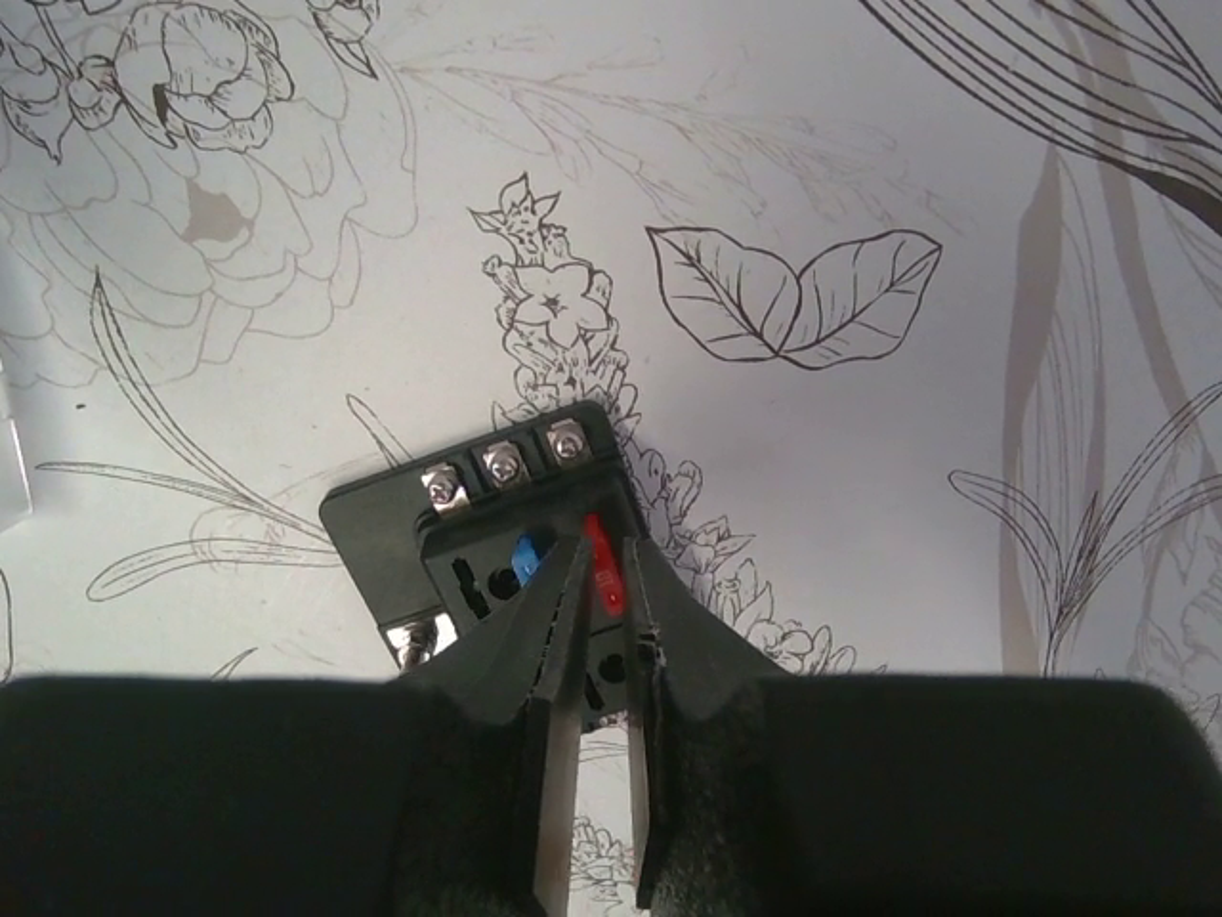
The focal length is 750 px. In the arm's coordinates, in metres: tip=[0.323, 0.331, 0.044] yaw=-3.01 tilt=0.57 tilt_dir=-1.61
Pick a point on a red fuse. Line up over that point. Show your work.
Red fuse: at (608, 583)
Spot straight below the gripper: (583, 520)
Error right in the image ≈ 0.005 m
Error up in the image ≈ -0.014 m
Image right, in the arm's axes = (cos(yaw), sin(yaw)) = (cos(-3.01), sin(-3.01)) = (-0.991, -0.131)
Image up, in the arm's axes = (-sin(yaw), cos(yaw)) = (0.131, -0.991)
Move = error right × image right + error up × image up = 0.005 × (-0.991, -0.131) + (-0.014) × (0.131, -0.991) = (-0.007, 0.013) m
New position = tip + move = (0.323, 0.331) + (-0.007, 0.013) = (0.316, 0.344) m
Length of the move = √((-0.007)² + 0.013²) = 0.015 m
Lined up before moving (within 0.02 m)? 0.015 < 0.02, so yes
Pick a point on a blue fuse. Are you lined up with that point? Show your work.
Blue fuse: at (524, 553)
Spot straight below the gripper: (583, 520)
Error right in the image ≈ -0.013 m
Error up in the image ≈ -0.006 m
Image right, in the arm's axes = (cos(yaw), sin(yaw)) = (cos(-3.01), sin(-3.01)) = (-0.991, -0.131)
Image up, in the arm's axes = (-sin(yaw), cos(yaw)) = (0.131, -0.991)
Move = error right × image right + error up × image up = -0.013 × (-0.991, -0.131) + (-0.006) × (0.131, -0.991) = (0.012, 0.008) m
New position = tip + move = (0.323, 0.331) + (0.012, 0.008) = (0.335, 0.339) m
Length of the move = √(0.012² + 0.008²) = 0.014 m
Lined up (within 0.02 m)? 0.014 < 0.02, so yes
